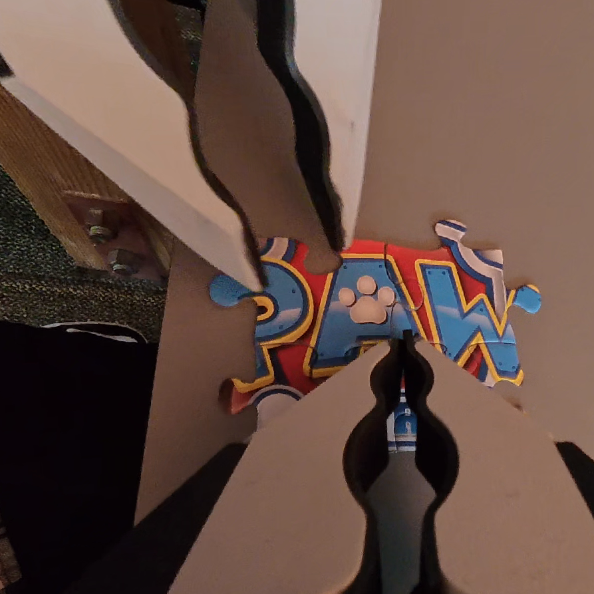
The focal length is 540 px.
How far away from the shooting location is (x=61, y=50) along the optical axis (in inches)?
4.00

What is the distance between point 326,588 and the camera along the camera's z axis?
2.53 inches

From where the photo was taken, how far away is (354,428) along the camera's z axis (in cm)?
9.5

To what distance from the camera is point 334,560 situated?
68 millimetres

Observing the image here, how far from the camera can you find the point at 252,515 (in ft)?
0.257

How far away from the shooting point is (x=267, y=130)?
0.600ft

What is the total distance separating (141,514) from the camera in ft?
0.442

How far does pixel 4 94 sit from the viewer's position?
24.67 inches

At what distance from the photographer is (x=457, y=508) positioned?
0.074 meters
